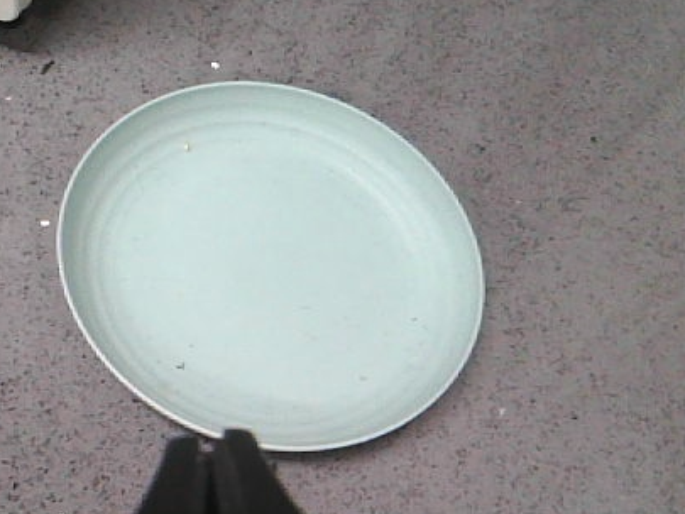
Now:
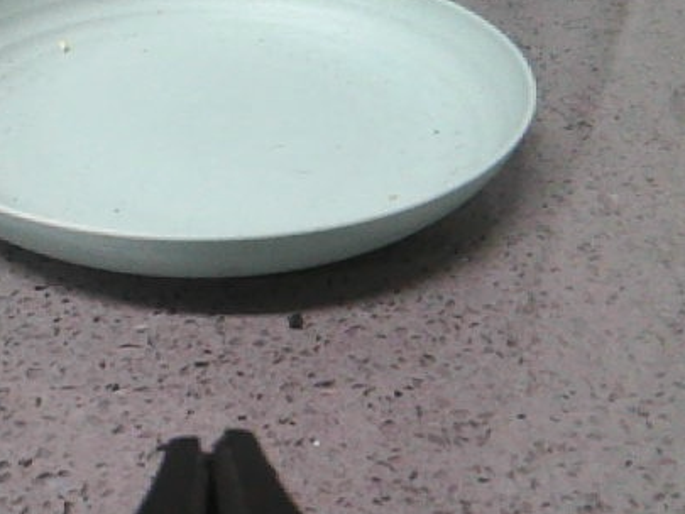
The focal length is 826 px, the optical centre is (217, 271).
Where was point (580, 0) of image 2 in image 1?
[594, 171]
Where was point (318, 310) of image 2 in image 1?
[288, 462]
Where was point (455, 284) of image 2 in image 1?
[372, 463]
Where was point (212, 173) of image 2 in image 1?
[257, 323]
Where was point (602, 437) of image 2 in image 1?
out of view
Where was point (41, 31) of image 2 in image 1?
[173, 133]
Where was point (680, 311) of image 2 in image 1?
out of view
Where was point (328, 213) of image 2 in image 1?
[318, 383]
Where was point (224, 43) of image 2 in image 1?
[302, 170]
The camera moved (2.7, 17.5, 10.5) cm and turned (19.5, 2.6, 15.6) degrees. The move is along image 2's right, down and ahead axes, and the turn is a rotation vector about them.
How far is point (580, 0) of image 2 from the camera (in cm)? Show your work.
In image 1: (594, 171)
Lens distortion: small
Without the rotation = (594, 171) rotated by (-19.5, -2.6, -15.6) degrees = (547, 359)
Shift in y = 359 − 0 = 359 px
Pixels from centre = 359 − 271 = 88 px
Depth = (focal length × move down − pixels from centre × move ahead) ÷ shift = (826 × 17.5 − 88 × 10.5) ÷ 359 = (14455 − 924) ÷ 359 = 13531 ÷ 359 = 37.7 cm
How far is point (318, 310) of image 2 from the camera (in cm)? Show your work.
In image 1: (288, 462)
Lens distortion: small
Without the rotation = (288, 462) rotated by (-19.5, -2.6, -15.6) degrees = (356, 765)
Shift in y = 765 − 310 = 455 px
Pixels from centre = 765 − 271 = 494 px
Depth = (focal length × move down − pixels from centre × move ahead) ÷ shift = (826 × 17.5 − 494 × 10.5) ÷ 455 = (14455 − 5187) ÷ 455 = 9268 ÷ 455 = 20.4 cm
